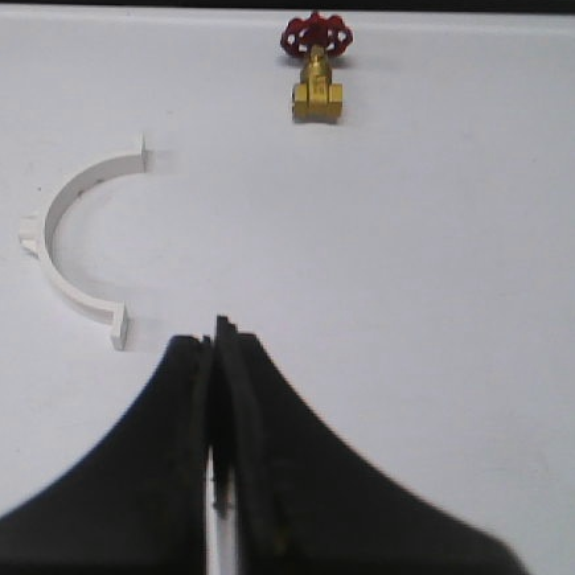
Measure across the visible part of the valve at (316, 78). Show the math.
True size ~ 7.7 cm
Opposite edges: (316, 12), (316, 118)
Apparent size = 118 - 12 = 106 px
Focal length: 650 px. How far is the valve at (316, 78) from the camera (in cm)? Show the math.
Depth = focal length * true size / apparent size = 650 * 7.7 / 106 = 47.2 cm
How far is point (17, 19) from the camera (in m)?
0.538
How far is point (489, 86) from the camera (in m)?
0.486
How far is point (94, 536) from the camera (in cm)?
6.1
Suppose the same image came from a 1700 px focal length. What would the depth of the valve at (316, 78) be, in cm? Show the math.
Depth = focal length * true size / apparent size = 1700 * 7.7 / 106 = 123.5 cm
